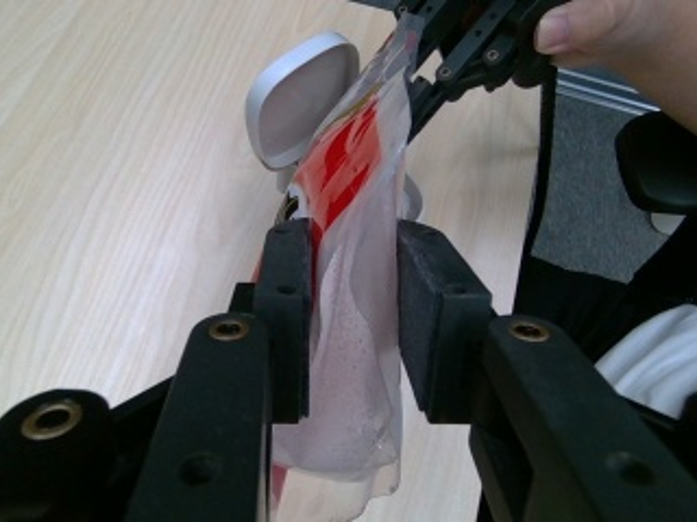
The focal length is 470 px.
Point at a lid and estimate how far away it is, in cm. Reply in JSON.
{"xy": [301, 83], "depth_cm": 25.3}
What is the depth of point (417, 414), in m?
0.35
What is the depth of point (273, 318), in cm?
8.3
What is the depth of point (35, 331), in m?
0.36
